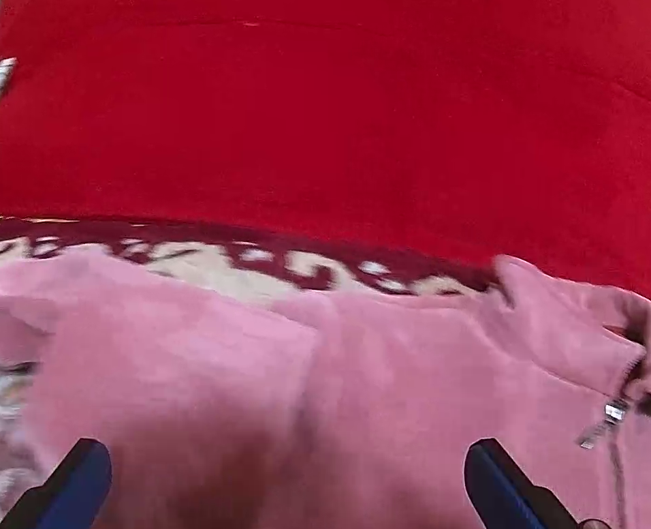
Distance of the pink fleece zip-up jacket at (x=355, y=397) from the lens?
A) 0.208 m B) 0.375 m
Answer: A)
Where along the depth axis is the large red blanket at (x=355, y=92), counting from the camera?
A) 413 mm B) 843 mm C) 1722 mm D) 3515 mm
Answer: A)
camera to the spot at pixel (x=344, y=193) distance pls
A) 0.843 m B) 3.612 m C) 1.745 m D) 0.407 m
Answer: D)
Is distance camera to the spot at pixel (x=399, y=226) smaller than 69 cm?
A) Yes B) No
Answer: A)
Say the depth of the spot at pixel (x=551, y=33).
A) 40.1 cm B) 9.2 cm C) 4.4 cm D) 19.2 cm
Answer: A)
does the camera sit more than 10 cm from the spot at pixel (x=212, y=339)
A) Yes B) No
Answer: A)
